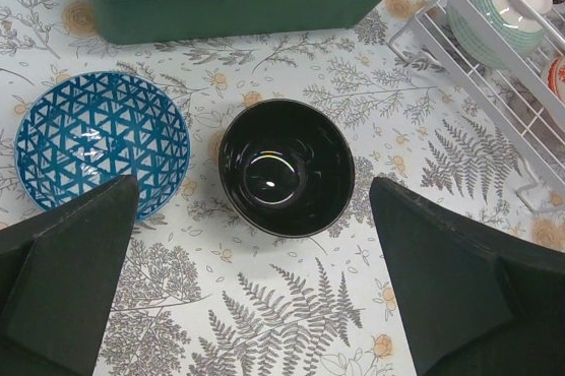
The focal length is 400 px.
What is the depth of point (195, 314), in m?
0.314
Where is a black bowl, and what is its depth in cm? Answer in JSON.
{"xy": [287, 160], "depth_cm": 36.0}
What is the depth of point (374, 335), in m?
0.348
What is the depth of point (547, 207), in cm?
44.8
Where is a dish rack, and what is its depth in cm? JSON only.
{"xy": [514, 98], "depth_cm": 49.1}
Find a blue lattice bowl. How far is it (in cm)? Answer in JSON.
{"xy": [101, 126], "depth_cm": 32.6}
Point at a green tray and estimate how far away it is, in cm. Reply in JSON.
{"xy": [191, 1], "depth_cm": 32.1}
